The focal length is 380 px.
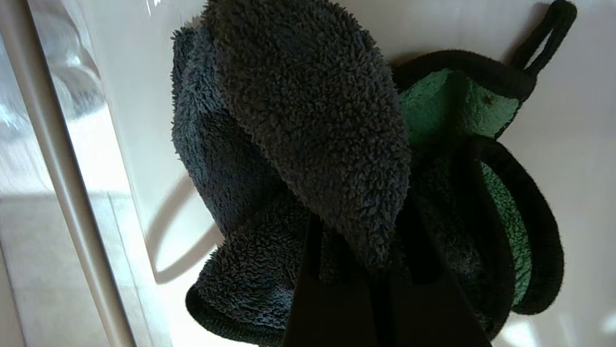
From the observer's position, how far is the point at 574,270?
16.4 cm

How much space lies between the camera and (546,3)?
128mm

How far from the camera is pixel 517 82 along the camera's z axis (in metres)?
0.12

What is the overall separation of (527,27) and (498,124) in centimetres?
3.8

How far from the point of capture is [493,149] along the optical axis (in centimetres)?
12.2

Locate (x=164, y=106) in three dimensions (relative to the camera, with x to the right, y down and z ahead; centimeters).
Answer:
(-5.3, -2.5, 14.5)

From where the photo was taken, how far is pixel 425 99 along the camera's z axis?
125 mm

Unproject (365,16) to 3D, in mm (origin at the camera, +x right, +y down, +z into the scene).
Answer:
(20, -55, 133)

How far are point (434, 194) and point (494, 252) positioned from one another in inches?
1.00

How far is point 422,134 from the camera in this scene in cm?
13.0

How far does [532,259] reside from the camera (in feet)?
0.39

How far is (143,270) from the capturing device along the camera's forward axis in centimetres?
17.4

